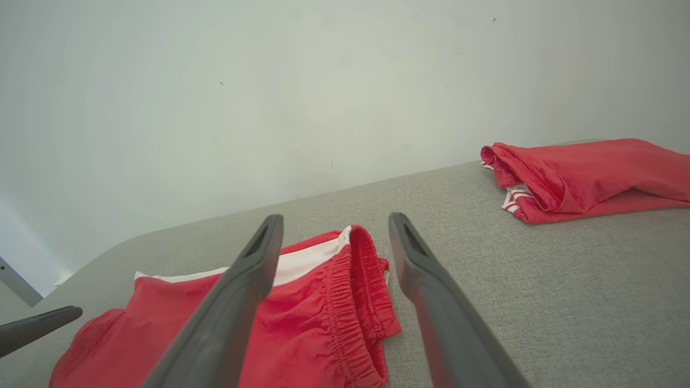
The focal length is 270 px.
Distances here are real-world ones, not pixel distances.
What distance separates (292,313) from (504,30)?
0.63 meters

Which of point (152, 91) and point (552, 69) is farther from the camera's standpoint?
point (152, 91)

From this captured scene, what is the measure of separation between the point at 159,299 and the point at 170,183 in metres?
0.55

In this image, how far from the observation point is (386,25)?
20.13 inches

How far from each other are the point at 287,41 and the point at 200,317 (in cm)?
61.8

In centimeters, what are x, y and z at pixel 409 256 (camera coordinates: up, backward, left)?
(-1.4, -8.7, -2.1)

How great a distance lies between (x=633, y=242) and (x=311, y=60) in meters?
0.58

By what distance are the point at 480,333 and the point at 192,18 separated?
738 millimetres

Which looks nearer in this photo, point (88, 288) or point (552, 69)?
point (88, 288)

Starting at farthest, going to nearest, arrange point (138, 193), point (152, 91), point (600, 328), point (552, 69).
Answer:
point (138, 193) → point (152, 91) → point (552, 69) → point (600, 328)

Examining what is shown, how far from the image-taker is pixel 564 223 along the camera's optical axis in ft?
0.82

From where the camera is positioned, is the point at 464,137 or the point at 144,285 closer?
the point at 144,285

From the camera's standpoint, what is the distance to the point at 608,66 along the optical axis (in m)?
0.50

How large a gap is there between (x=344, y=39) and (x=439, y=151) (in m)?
0.31

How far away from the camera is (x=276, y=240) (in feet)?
0.33

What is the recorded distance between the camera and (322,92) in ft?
1.90

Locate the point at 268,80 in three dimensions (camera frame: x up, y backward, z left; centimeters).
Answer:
(29.6, -58.1, 16.9)

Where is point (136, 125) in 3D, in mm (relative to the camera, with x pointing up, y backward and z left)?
(227, -661, 535)

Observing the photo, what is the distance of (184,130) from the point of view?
25.73 inches

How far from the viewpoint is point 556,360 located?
160 millimetres

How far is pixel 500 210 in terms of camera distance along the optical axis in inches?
11.47

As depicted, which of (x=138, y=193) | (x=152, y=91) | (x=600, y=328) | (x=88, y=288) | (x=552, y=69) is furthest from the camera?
(x=138, y=193)

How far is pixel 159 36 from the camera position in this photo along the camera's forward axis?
560 mm
